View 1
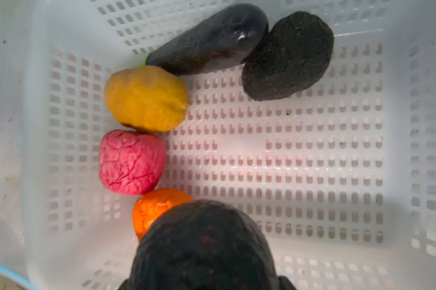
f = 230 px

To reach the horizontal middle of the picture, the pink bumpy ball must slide right.
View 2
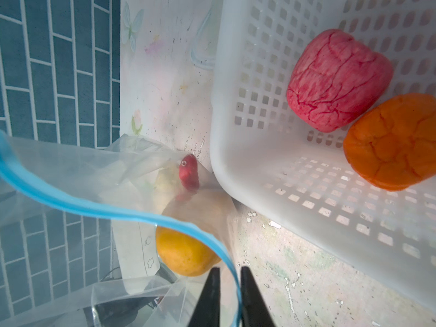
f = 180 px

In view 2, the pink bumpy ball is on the right.
